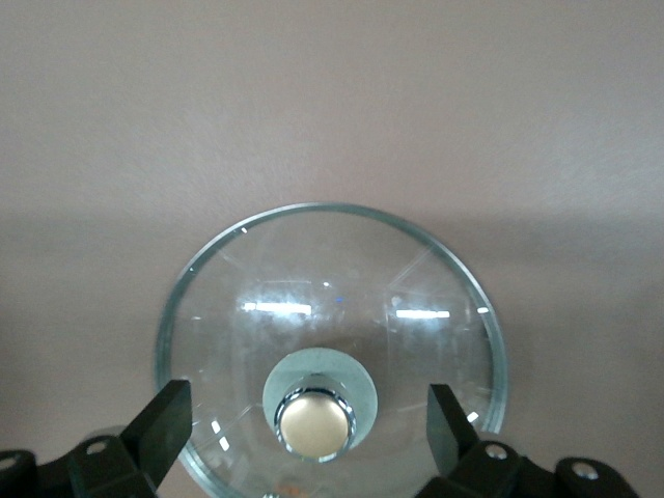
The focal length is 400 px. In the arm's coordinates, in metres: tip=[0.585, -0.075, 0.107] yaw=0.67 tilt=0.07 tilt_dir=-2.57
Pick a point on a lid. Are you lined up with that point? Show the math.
Lid: at (332, 301)
Spot straight below the gripper: (328, 344)
Error right in the image: about 0.001 m
Error up in the image: about 0.021 m
Image right, in the arm's axes = (cos(yaw), sin(yaw)) = (cos(0.67), sin(0.67)) = (0.784, 0.621)
Image up, in the arm's axes = (-sin(yaw), cos(yaw)) = (-0.621, 0.784)
Move = error right * image right + error up * image up = 0.001 * (0.784, 0.621) + 0.021 * (-0.621, 0.784) = (-0.012, 0.017) m
New position = tip + move = (0.585, -0.075) + (-0.012, 0.017) = (0.573, -0.058) m
Distance to move = sqrt((-0.012)^2 + 0.017^2) = 0.021 m
Lined up (within 0.02 m)? 0.021 >= 0.02, so no
